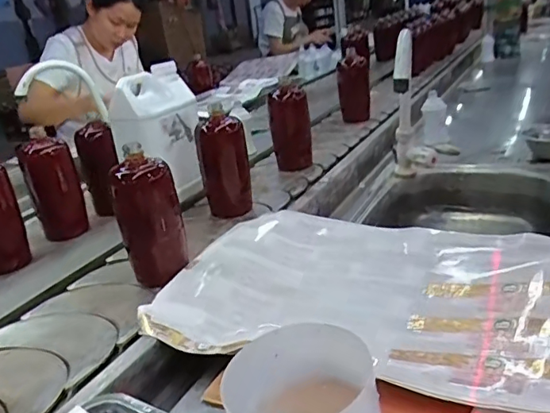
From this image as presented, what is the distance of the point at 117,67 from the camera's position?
202.4 cm

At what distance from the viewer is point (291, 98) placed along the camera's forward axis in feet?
3.672

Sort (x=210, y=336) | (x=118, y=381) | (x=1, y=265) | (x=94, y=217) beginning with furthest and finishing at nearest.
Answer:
(x=94, y=217), (x=1, y=265), (x=210, y=336), (x=118, y=381)

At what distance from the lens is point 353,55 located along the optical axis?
1.656 metres

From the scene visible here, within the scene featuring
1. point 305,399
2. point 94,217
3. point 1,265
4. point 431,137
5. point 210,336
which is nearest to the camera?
point 305,399

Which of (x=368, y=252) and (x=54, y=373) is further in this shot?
(x=368, y=252)

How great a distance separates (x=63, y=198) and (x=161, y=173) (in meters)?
0.319

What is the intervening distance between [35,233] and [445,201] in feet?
2.654

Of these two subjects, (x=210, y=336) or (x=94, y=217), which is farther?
(x=94, y=217)

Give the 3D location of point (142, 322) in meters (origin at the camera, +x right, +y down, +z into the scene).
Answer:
(-0.156, 0.136, 0.620)

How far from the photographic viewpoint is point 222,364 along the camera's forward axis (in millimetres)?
570

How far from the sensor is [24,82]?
1.309 metres

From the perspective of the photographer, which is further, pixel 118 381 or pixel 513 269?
pixel 513 269

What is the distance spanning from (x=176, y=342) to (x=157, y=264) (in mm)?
173

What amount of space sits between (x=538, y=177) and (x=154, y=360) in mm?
829

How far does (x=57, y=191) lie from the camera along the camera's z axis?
92.8 cm

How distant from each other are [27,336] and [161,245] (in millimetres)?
198

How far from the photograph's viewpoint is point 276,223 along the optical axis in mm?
853

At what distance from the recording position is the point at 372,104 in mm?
1694

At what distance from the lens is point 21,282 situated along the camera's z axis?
0.790m

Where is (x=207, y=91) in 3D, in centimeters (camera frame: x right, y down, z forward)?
(-27.9, -47.4, 217.8)

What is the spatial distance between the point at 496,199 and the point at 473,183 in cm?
6.2

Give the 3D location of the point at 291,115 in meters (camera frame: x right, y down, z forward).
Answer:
(0.036, -0.197, 1.141)
